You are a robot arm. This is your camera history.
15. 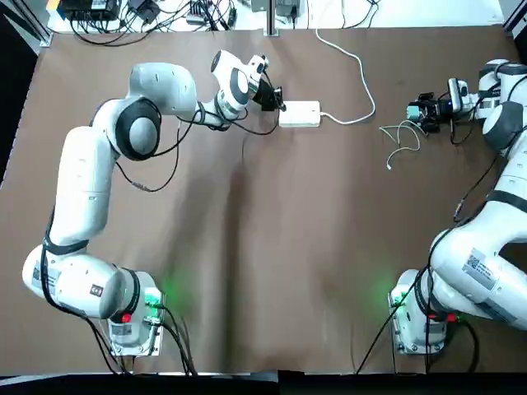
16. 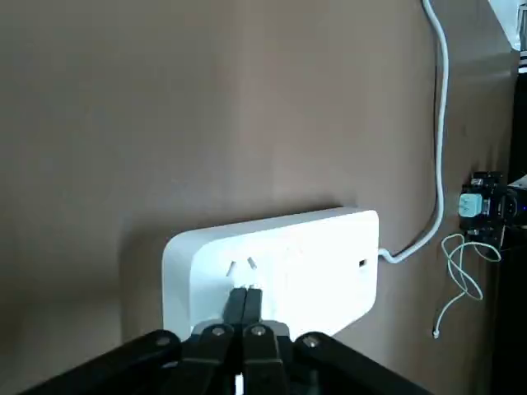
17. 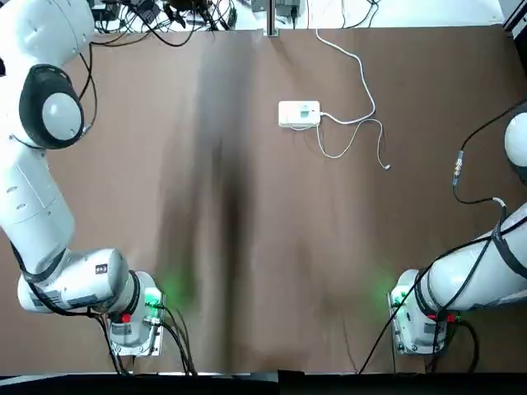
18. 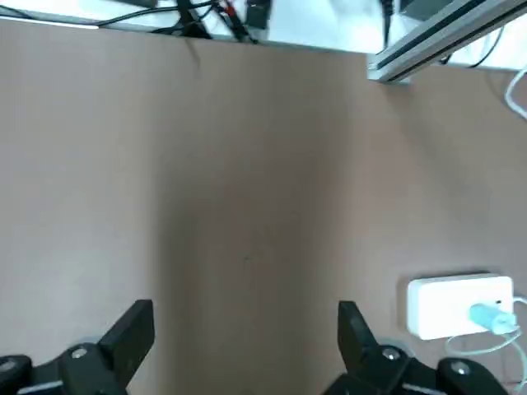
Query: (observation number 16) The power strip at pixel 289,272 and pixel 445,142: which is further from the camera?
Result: Pixel 445,142, it's more distant.
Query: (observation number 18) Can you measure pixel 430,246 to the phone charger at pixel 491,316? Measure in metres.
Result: ~0.130 metres
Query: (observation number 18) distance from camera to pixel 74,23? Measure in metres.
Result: Roughly 0.399 metres from the viewpoint.
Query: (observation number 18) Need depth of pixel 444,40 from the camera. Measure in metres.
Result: The depth is 0.361 metres.
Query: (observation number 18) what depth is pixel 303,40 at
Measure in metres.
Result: 0.474 metres.
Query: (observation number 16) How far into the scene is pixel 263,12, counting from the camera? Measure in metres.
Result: Approximately 0.198 metres.
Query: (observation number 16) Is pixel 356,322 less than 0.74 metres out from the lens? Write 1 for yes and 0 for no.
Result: 1
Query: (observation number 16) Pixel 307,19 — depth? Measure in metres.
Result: 0.229 metres from the camera.
